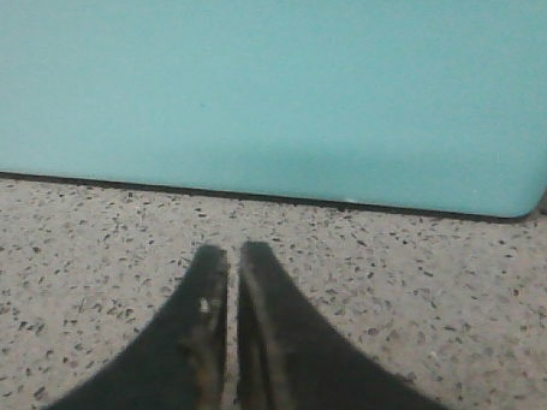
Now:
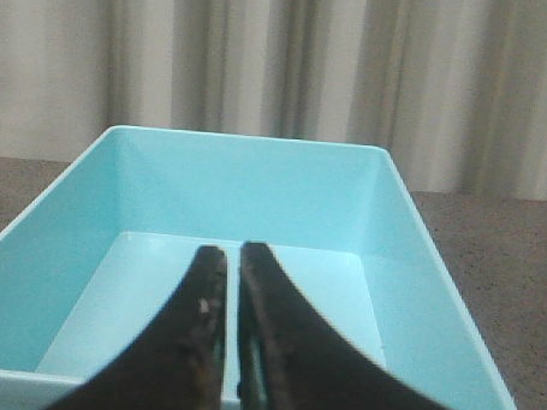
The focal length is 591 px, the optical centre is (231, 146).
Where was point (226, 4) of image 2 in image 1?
out of view
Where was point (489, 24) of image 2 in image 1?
out of view
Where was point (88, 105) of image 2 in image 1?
out of view
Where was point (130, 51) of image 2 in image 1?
out of view
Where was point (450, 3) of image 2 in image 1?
out of view
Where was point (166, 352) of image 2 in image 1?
on the gripper
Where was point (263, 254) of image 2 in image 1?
on the gripper
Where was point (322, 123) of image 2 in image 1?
out of view
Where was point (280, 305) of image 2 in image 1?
on the gripper
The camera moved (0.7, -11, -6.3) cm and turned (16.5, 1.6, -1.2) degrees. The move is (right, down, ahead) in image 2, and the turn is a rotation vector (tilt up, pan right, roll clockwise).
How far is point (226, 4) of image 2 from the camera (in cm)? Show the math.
In image 1: out of view, so can't triangulate
Estimated depth ≈ 67.2 cm
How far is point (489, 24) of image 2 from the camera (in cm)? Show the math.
In image 1: out of view, so can't triangulate
Estimated depth ≈ 64.1 cm
